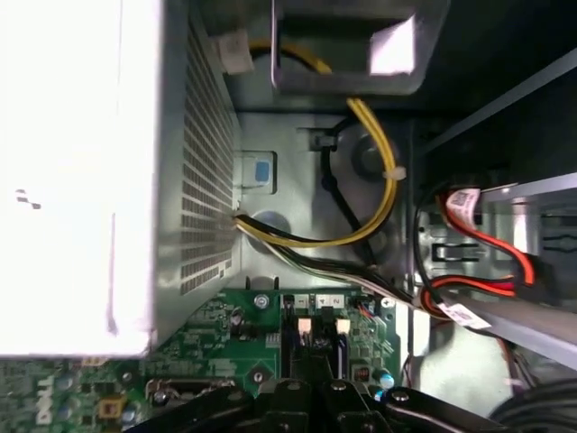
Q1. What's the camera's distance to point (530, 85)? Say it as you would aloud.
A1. One hundred twenty-three millimetres

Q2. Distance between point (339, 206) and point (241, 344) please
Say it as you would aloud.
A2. One hundred millimetres

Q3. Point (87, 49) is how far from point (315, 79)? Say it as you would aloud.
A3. Forty-four millimetres

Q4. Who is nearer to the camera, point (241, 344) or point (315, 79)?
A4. Point (315, 79)

